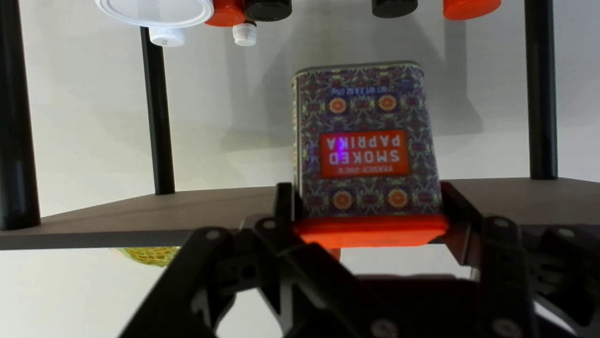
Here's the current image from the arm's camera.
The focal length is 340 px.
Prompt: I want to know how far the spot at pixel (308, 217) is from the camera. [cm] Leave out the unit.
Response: 13.9

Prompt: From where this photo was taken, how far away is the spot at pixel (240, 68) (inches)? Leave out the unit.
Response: 24.7

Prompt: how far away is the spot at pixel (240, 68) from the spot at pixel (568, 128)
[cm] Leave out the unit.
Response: 56.7

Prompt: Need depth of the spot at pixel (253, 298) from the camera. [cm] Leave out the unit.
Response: 68.8

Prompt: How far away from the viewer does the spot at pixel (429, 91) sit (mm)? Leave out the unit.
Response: 585

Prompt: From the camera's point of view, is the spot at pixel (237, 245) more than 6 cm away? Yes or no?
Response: Yes.

